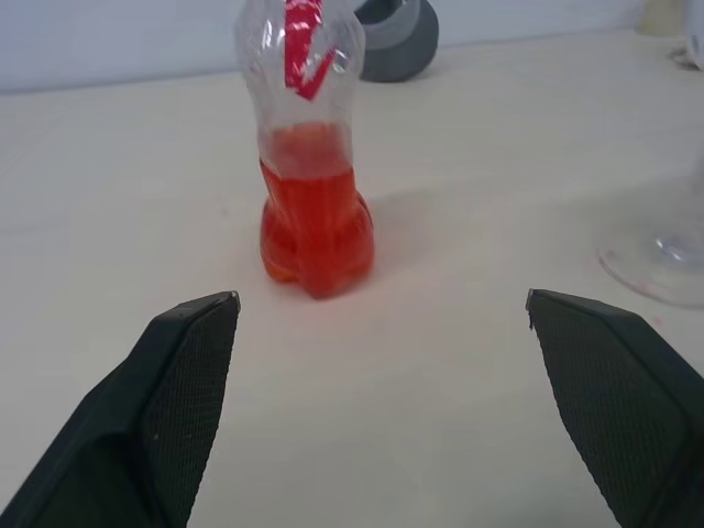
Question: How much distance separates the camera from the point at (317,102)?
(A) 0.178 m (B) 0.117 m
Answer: A

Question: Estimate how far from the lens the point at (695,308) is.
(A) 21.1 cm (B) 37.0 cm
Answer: A

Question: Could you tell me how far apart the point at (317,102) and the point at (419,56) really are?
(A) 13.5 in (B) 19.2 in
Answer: A

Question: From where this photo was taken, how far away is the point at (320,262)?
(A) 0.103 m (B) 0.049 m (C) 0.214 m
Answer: C

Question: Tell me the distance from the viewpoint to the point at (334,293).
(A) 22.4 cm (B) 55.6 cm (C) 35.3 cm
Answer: A

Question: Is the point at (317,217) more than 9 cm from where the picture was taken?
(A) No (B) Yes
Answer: B

